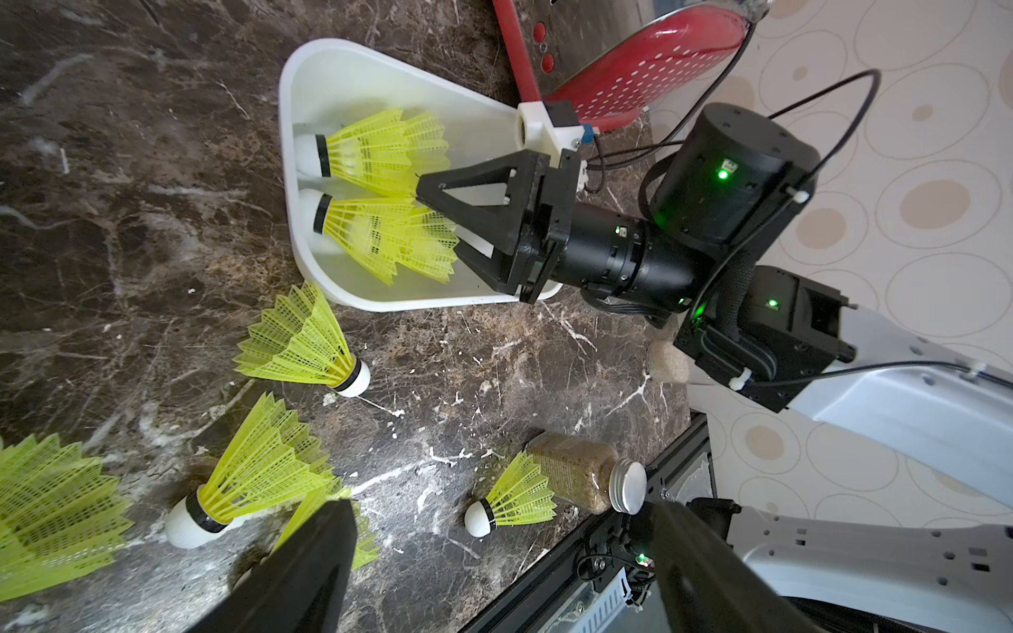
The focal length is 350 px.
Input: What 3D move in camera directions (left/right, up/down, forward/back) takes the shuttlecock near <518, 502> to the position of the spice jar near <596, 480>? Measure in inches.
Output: 2.7in right, 0.8in up, 0.1in back
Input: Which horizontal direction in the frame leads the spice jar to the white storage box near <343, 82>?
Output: left
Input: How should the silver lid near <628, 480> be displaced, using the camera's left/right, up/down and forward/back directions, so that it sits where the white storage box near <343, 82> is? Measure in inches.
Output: 8.6in left, 11.2in up, 2.6in back
